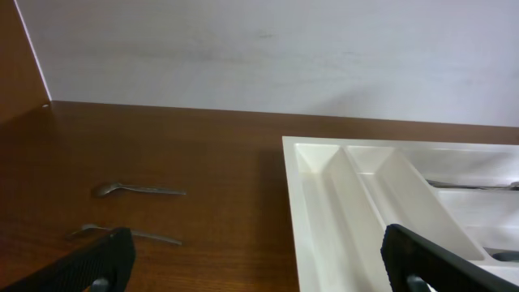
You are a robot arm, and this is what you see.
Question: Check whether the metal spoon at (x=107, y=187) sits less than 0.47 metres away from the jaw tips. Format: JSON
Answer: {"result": true}

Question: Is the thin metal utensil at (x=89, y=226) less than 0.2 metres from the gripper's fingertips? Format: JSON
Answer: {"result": false}

